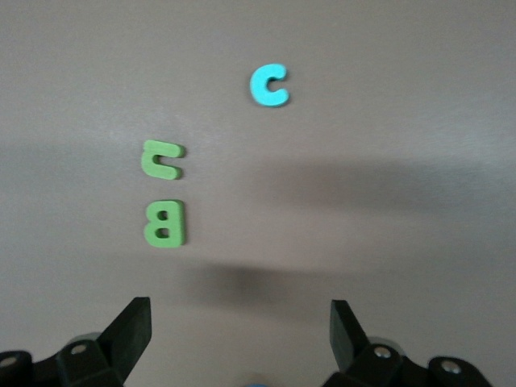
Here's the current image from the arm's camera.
Q: Seen from the camera, is the motion right or left when the hand shifts sideways from where the small green letter at (x=164, y=231) is to where the teal C-shaped letter at (x=272, y=72) is?
A: right
Q: If a tool must reach the small green letter at (x=164, y=231) from the side not facing the teal C-shaped letter at (x=272, y=72), is that right or left, from the camera's view?
A: left
Q: Suppose the picture is drawn on a screen starting at its bottom row. Which shows up first, the teal C-shaped letter at (x=272, y=72) or the small green letter at (x=164, y=231)?
A: the small green letter
